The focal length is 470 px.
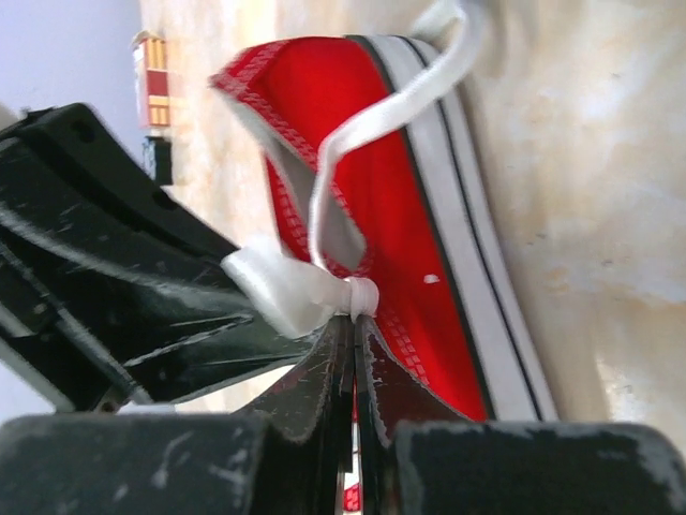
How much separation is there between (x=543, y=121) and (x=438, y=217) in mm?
44

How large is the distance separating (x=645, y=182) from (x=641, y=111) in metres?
0.019

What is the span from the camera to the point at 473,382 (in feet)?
0.444

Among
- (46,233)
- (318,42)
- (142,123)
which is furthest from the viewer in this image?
(142,123)

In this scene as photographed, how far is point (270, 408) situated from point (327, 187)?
8.3 centimetres

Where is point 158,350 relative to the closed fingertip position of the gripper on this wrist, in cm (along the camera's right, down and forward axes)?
(-6.7, 1.1, 1.4)

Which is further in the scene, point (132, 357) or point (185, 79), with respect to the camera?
point (185, 79)

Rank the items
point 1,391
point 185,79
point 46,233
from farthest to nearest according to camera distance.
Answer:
point 1,391 > point 185,79 > point 46,233

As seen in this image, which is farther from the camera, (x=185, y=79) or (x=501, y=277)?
(x=185, y=79)

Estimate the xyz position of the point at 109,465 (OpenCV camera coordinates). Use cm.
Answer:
(-1.6, 1.4, 3.2)

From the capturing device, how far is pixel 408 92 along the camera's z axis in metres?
0.129

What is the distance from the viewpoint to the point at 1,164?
12.9 centimetres

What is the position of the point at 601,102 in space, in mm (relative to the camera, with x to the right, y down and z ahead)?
(72, -43, 125)

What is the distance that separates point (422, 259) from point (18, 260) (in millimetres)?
119

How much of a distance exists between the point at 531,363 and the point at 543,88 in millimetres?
85

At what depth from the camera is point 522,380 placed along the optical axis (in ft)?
0.456

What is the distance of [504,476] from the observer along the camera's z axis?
0.030 metres

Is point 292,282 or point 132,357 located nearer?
point 292,282

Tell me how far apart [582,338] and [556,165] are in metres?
0.053

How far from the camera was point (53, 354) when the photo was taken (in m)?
0.157

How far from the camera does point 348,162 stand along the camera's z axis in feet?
0.489

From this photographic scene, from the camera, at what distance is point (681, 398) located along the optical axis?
11.4 cm

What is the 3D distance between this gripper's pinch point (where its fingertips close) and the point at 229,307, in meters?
0.040

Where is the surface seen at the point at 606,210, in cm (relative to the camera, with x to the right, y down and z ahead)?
(7.4, -1.3, 12.6)

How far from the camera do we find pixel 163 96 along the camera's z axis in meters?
0.518

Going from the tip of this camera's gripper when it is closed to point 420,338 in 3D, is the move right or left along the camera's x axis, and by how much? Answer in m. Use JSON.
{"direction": "right", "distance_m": 0.021}

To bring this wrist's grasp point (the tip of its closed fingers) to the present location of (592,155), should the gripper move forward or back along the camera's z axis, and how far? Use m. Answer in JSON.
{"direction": "back", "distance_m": 0.020}
